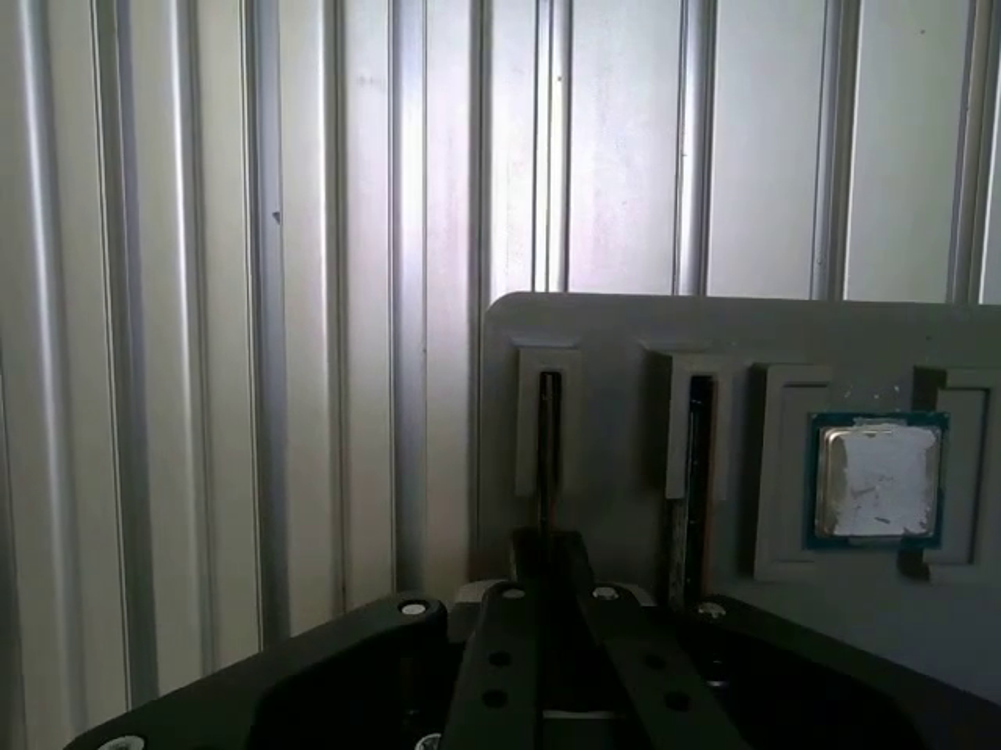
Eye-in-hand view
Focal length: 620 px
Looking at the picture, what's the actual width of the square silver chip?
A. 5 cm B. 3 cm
B.
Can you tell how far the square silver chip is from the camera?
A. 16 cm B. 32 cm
A.
